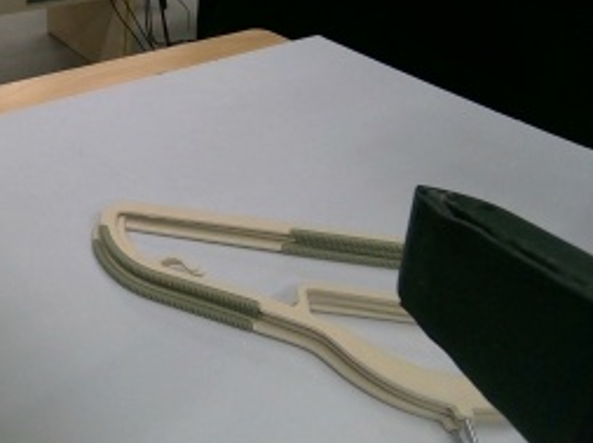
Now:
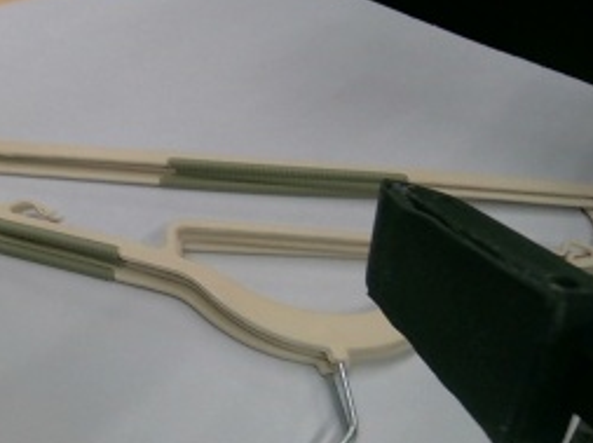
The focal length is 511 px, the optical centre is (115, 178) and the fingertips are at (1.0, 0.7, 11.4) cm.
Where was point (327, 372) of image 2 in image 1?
[452, 428]
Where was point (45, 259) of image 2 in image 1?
[192, 308]
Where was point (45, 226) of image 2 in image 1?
[191, 279]
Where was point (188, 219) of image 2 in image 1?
[313, 282]
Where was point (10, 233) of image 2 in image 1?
[161, 283]
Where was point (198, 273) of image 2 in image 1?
[330, 329]
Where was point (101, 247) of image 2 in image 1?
[243, 300]
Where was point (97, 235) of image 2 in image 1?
[236, 290]
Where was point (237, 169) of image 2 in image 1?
[352, 242]
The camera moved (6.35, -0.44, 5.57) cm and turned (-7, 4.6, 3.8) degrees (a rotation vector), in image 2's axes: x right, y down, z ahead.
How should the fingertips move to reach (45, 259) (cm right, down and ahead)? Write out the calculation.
Same point in image 1: (192, 308)
Lens distortion: small
With the camera's turn undone = (192, 308) rotated by (7, -4.6, -3.8) degrees = (155, 239)
Parallax in x = 155 - 45 = 110 px
Pixels from centre = 155 - 115 = 40 px
Depth = (focal length · move right - pixels from centre · move ahead) / parallax = (511 · 6.35 - 40 · 5.57) / 110 = (3244.85 - 222.8) / 110 = 3022.05 / 110 = 27.5 cm
Right of the camera = (x - centre x) · depth / focal length = (45 - 115) · 27.5 / 511 = -3.8 cm
Down from the camera = (y - centre y) · depth / focal length = (259 - 178) · 27.5 / 511 = 4.4 cm
From the fingertips = (right, down, depth) - fingertips = (-3.8, 4.4, 27.5) - (1.0, 0.7, 11.4) = (-4.8, 3.7, 16.1) cm
Between the fingers? no
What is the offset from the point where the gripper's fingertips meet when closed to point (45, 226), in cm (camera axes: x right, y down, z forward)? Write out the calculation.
Same point in image 1: (191, 279)
Lens distortion: small
With the camera's turn undone = (191, 279) rotated by (7, -4.6, -3.8) degrees = (153, 211)
Parallax in x = 153 - 45 = 108 px
Pixels from centre = 153 - 115 = 38 px
Depth = (focal length · move right - pixels from centre · move ahead) / parallax = (511 · 6.35 - 38 · 5.57) / 108 = (3244.85 - 211.66) / 108 = 3033.19 / 108 = 28.1 cm
Right of the camera = (x - centre x) · depth / focal length = (45 - 115) · 28.1 / 511 = -3.8 cm
Down from the camera = (y - centre y) · depth / focal length = (226 - 178) · 28.1 / 511 = 2.6 cm
From the fingertips = (right, down, depth) - fingertips = (-3.8, 2.6, 28.1) - (1.0, 0.7, 11.4) = (-4.8, 1.9, 16.7) cm
Between the fingers? no
